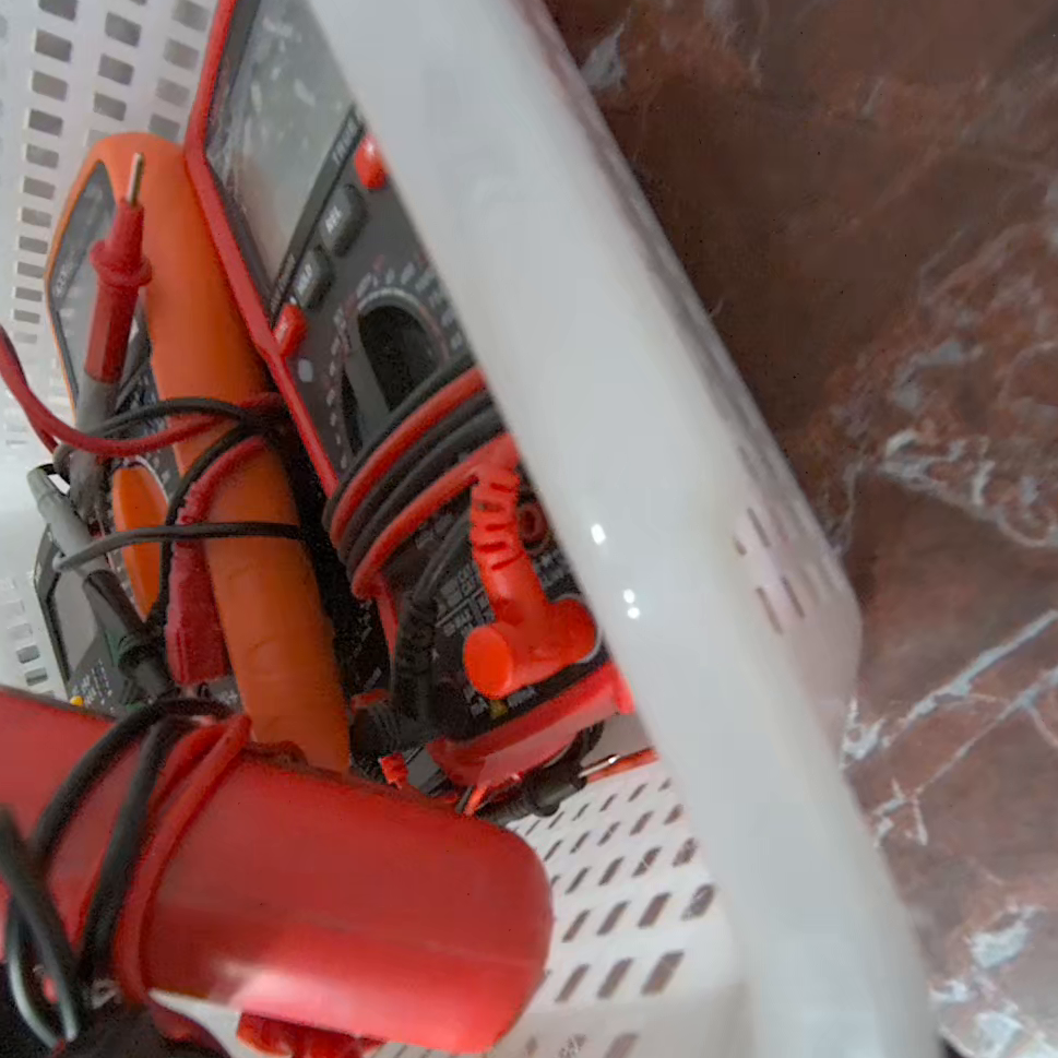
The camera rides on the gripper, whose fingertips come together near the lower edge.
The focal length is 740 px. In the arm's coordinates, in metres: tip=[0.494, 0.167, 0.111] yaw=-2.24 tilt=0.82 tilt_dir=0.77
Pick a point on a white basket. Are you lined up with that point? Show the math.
White basket: at (760, 953)
Where the gripper would land if lowered straight down: (604, 958)
Error right in the picture ~ 0.032 m
Error up in the picture ~ 0.040 m
Picture right, in the arm's axes = (cos(yaw), sin(yaw)) = (cos(-2.24), sin(-2.24)) = (-0.620, -0.784)
Picture up, in the arm's axes = (-sin(yaw), cos(yaw)) = (0.784, -0.620)
Move = error right * picture right + error up * picture up = 0.032 * (-0.620, -0.784) + 0.040 * (0.784, -0.620) = (0.012, -0.050) m
New position = tip + move = (0.494, 0.167) + (0.012, -0.050) = (0.506, 0.117) m
Distance to move = sqrt(0.012**2 + (-0.050)**2) = 0.051 m
Lined up (within 0.02 m)? 0.051 >= 0.02, so no
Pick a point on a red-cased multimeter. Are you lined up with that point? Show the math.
Red-cased multimeter: at (339, 288)
Where the gripper would land if lowered straight down: (604, 958)
Error right in the picture ~ -0.091 m
Error up in the picture ~ 0.087 m
Picture right, in the arm's axes = (cos(yaw), sin(yaw)) = (cos(-2.24), sin(-2.24)) = (-0.620, -0.784)
Picture up, in the arm's axes = (-sin(yaw), cos(yaw)) = (0.784, -0.620)
Move = error right * picture right + error up * picture up = -0.091 * (-0.620, -0.784) + 0.087 * (0.784, -0.620) = (0.125, 0.017) m
New position = tip + move = (0.494, 0.167) + (0.125, 0.017) = (0.619, 0.184) m
Distance to move = sqrt(0.125**2 + 0.017**2) = 0.126 m
Lined up (within 0.02 m)? 0.126 >= 0.02, so no
